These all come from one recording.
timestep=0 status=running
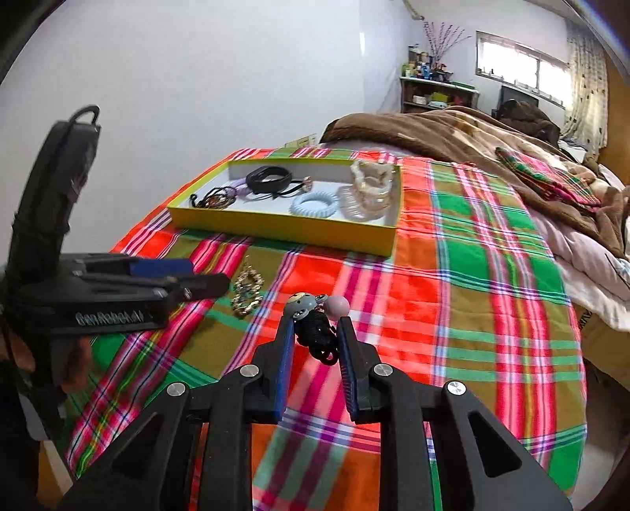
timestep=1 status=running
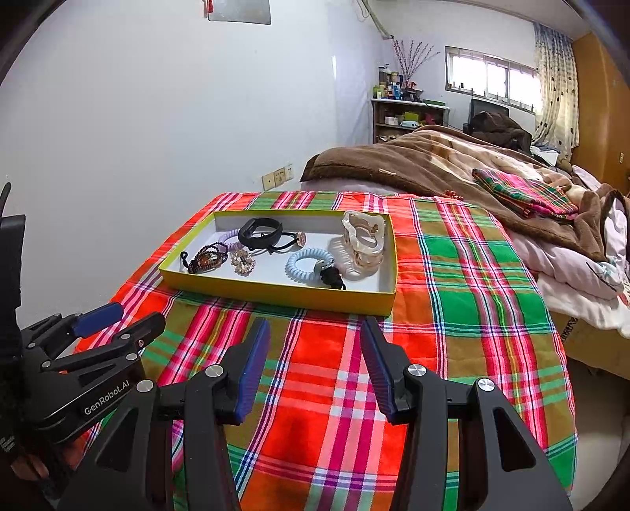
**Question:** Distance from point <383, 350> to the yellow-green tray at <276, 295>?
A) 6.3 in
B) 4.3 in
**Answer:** A

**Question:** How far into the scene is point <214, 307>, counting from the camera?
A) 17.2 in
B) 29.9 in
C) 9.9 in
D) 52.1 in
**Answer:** C

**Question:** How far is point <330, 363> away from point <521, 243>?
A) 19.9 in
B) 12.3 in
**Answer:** A

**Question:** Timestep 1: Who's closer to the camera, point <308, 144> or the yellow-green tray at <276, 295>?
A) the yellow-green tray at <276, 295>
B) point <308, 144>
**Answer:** A

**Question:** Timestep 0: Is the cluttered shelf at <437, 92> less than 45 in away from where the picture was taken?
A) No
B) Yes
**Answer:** A

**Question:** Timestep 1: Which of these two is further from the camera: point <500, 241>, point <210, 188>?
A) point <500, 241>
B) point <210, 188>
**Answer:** B

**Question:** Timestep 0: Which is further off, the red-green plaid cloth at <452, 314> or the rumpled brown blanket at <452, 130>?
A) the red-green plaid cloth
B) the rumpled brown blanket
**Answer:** B

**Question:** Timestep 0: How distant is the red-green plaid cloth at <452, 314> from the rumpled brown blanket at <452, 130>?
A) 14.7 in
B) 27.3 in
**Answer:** B

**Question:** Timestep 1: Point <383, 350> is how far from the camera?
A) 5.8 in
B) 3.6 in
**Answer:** B

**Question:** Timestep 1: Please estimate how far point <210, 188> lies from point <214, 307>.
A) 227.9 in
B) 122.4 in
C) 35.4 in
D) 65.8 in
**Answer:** C

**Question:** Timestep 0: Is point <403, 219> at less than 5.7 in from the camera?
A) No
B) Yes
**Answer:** A

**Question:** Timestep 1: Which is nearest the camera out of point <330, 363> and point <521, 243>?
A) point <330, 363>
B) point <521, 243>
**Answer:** A

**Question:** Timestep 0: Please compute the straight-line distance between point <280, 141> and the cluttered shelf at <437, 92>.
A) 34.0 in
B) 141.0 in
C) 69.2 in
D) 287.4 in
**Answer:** C

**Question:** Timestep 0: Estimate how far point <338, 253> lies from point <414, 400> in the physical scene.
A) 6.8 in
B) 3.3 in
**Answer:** A

